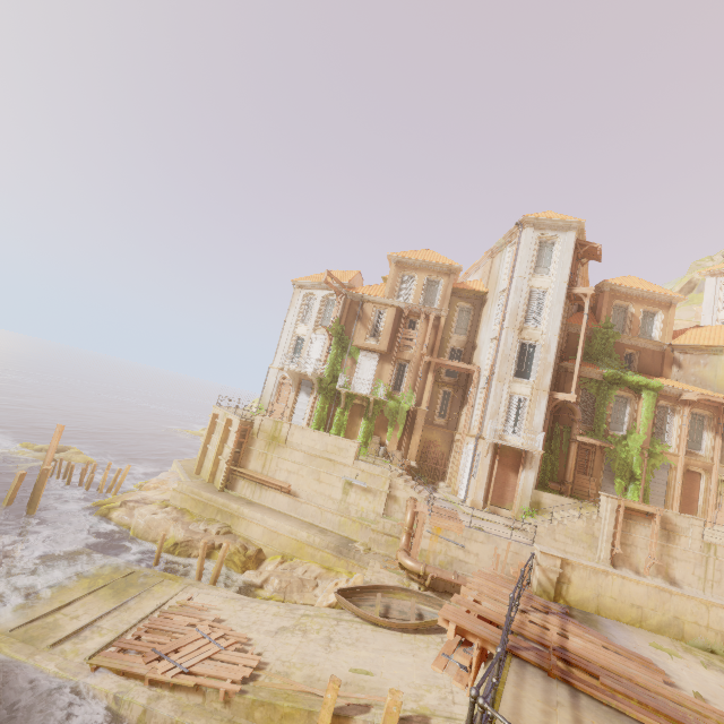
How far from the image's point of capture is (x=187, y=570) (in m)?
20.5

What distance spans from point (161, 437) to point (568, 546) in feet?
194

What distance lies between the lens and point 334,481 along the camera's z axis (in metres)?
23.5

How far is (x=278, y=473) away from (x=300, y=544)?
522 cm

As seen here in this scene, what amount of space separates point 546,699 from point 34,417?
65.8m

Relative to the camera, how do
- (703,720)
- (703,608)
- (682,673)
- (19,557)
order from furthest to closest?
1. (19,557)
2. (703,608)
3. (682,673)
4. (703,720)

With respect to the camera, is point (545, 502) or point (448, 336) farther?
point (448, 336)

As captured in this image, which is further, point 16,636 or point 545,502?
point 545,502

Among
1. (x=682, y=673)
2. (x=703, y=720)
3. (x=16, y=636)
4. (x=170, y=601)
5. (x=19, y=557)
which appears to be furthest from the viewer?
(x=19, y=557)

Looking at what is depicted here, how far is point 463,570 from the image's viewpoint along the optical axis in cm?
1767

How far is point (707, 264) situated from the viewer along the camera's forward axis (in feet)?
170

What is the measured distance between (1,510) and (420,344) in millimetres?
29379

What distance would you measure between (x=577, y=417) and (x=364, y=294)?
60.4 feet

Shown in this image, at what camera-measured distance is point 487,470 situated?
23500 mm

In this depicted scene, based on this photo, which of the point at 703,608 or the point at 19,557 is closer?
the point at 703,608

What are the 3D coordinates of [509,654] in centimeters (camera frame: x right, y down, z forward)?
(264, 523, 648)

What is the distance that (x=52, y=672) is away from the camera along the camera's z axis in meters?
11.5

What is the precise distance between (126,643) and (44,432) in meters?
43.0

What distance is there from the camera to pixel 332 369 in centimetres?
3038

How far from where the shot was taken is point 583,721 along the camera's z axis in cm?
523

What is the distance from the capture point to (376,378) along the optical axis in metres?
30.0

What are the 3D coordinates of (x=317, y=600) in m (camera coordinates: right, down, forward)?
(-2.24, 11.95, 18.17)

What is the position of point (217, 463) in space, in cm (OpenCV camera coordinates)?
(-1067, 749, 2678)
